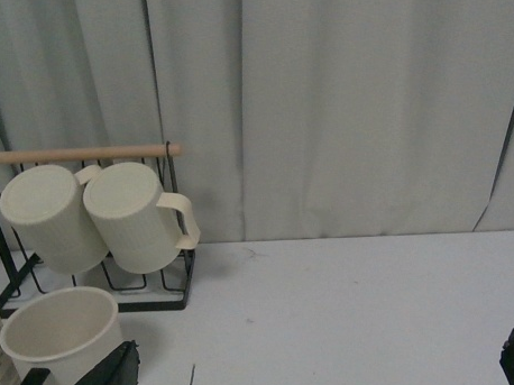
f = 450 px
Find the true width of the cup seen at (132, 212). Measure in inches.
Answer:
3.4
